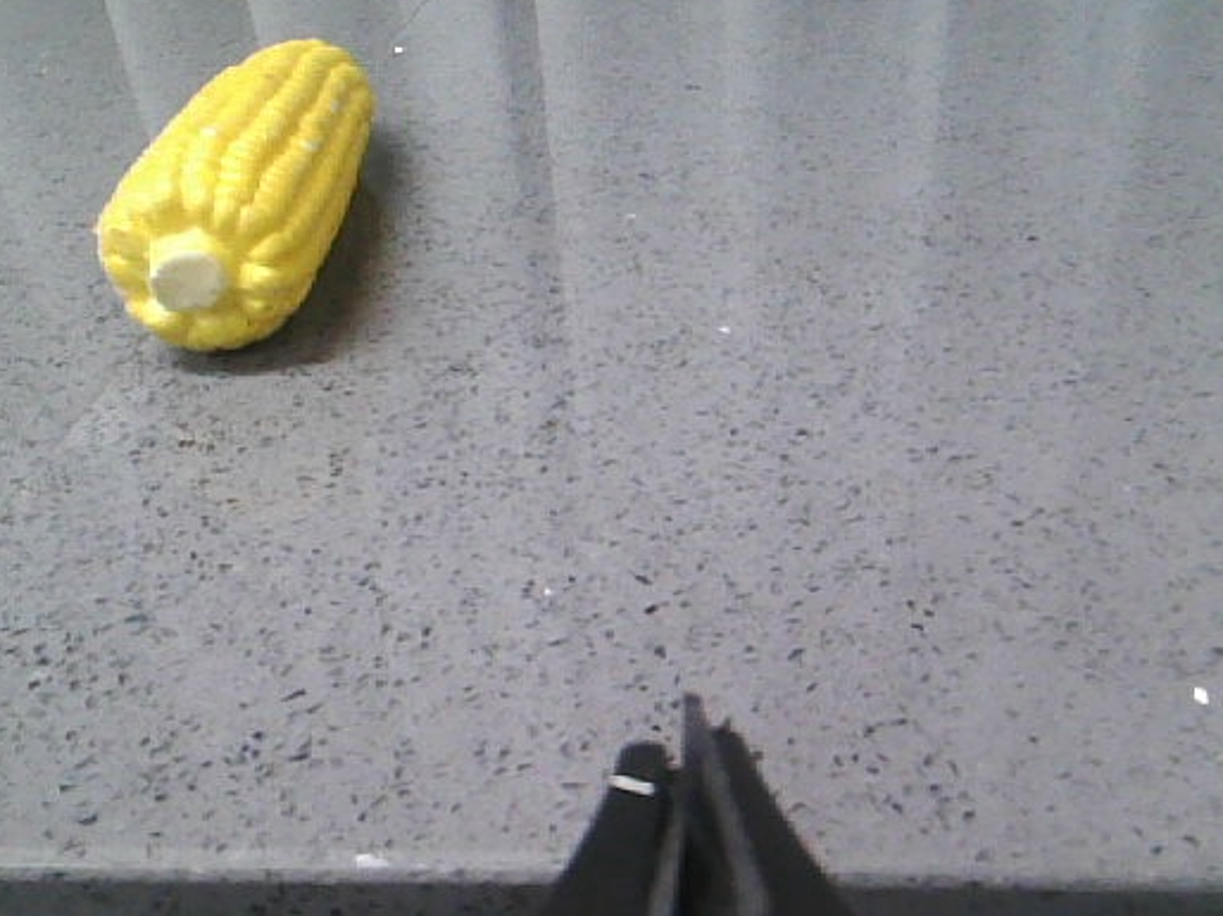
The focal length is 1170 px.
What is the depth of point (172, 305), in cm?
26.9
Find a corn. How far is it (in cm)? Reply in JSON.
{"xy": [239, 191], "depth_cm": 26.9}
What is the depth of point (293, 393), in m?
0.28
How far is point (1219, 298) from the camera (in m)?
0.30
